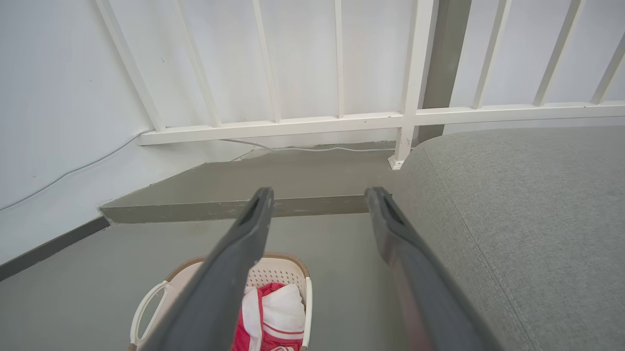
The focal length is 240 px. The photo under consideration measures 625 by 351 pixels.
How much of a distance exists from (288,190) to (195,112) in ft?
1.471

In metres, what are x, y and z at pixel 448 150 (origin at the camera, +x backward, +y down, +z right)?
(-0.386, -0.038, 0.221)

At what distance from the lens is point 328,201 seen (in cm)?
71.0

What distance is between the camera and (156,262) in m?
0.654

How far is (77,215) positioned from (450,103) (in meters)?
1.313

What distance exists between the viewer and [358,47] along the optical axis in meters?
0.816

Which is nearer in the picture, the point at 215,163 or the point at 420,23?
the point at 420,23

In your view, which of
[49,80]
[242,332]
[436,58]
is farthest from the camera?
[436,58]

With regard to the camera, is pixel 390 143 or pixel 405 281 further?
pixel 390 143

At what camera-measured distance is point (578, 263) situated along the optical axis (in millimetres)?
198

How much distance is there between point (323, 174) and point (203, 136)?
0.403 meters

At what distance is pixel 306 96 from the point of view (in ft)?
3.014

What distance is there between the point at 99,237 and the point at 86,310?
276mm

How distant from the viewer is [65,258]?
0.689 meters

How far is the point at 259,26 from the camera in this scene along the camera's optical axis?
0.574 metres

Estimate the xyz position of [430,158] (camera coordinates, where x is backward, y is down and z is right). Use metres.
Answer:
(-0.396, -0.026, 0.195)

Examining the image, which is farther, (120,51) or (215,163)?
(215,163)

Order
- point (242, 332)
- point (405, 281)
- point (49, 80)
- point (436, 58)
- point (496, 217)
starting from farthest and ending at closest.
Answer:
point (436, 58) > point (49, 80) > point (242, 332) > point (496, 217) > point (405, 281)

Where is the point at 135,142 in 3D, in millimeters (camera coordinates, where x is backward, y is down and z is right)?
(-752, -103, -571)

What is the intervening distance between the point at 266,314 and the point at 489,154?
469mm

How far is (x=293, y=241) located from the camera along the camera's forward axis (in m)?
0.668

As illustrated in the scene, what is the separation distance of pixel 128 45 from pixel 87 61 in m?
0.111

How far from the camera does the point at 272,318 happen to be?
44.7cm
